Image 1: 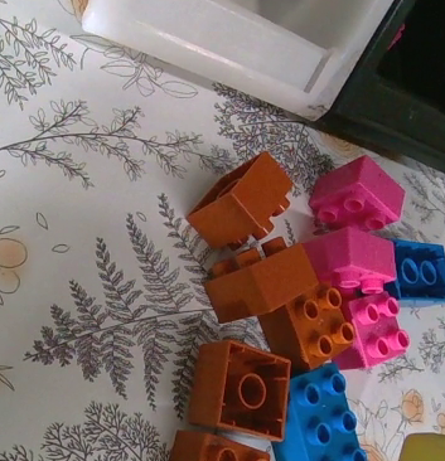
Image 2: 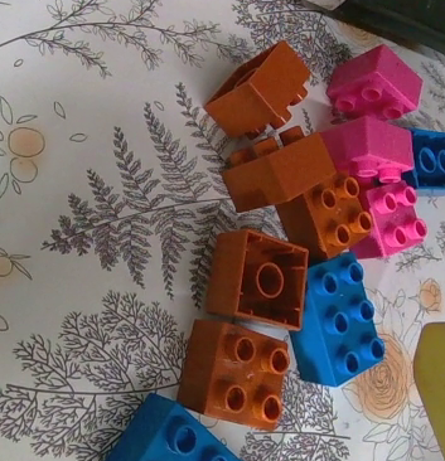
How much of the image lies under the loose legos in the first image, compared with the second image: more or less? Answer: Less.
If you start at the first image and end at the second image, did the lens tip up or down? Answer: Down.
